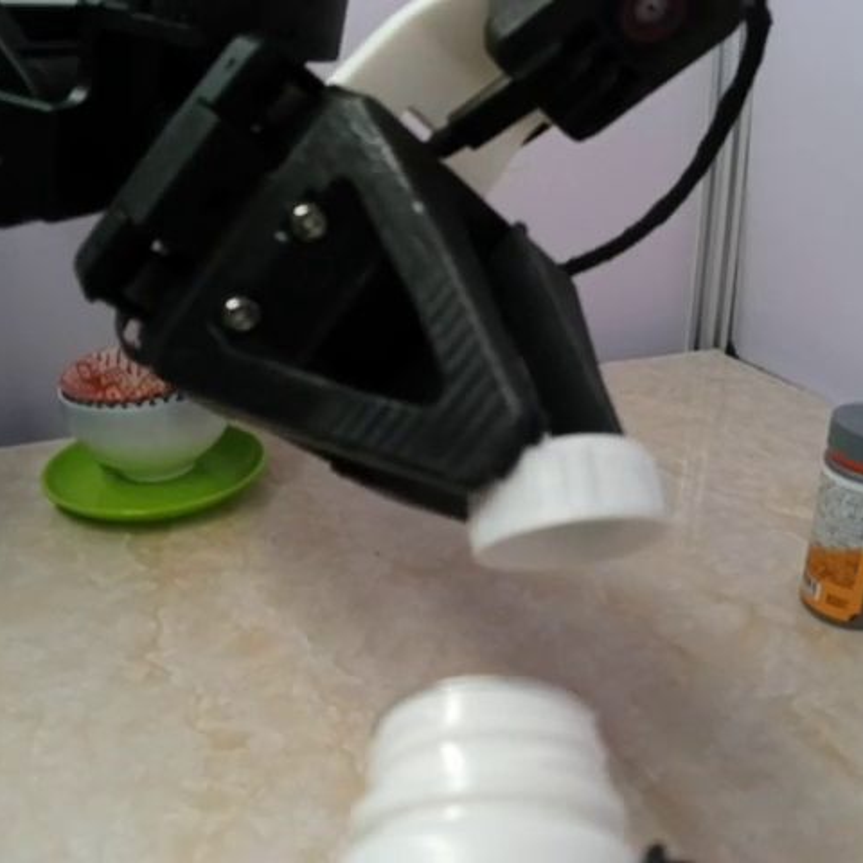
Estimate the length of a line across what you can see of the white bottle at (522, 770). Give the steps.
True size ≈ 2.4 cm
Edges: (369, 770), (606, 770)
Size in the image = 606 - 369 = 237 px
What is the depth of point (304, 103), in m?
0.174
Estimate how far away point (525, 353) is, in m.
0.179
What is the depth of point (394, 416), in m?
0.136
